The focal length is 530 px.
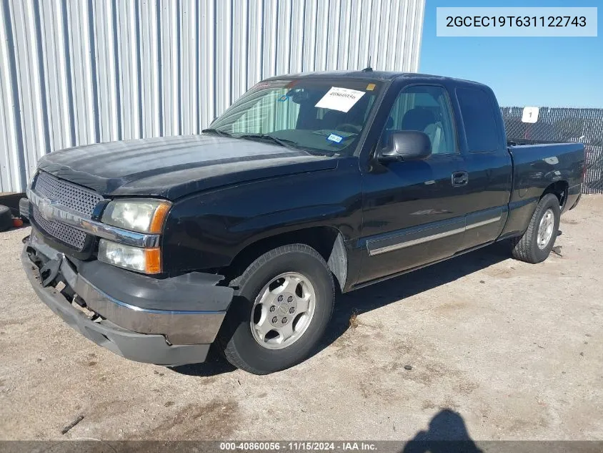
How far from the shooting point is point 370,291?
4878mm

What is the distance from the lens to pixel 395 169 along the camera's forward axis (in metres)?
3.69

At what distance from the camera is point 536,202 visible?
5.60m

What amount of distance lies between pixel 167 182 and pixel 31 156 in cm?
476

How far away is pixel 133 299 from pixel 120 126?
17.0ft

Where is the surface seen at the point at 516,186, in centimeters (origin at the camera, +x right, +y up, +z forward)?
(205, 38, 503)

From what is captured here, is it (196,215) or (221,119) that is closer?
(196,215)

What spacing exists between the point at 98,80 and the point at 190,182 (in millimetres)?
4970

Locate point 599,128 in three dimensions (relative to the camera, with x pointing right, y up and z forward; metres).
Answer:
(6.73, 2.21, 11.86)

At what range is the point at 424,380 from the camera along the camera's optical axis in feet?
11.1

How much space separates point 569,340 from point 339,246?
6.82 feet

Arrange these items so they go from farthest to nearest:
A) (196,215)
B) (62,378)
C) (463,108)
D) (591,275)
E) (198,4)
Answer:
(198,4) → (591,275) → (463,108) → (62,378) → (196,215)

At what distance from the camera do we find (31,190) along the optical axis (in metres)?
3.44

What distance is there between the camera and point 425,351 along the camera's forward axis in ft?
12.4

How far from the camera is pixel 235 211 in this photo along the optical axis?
2801 millimetres

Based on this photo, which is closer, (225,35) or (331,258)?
(331,258)

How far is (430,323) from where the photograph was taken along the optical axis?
4269mm

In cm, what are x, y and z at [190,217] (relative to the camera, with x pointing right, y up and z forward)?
(-56, 5, 265)

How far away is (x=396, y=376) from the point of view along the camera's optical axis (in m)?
3.42

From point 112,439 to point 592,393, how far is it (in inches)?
113

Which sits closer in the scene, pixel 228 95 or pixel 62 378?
pixel 62 378

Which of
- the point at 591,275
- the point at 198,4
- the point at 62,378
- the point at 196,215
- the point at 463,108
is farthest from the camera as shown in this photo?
the point at 198,4

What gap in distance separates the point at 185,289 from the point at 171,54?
5573mm
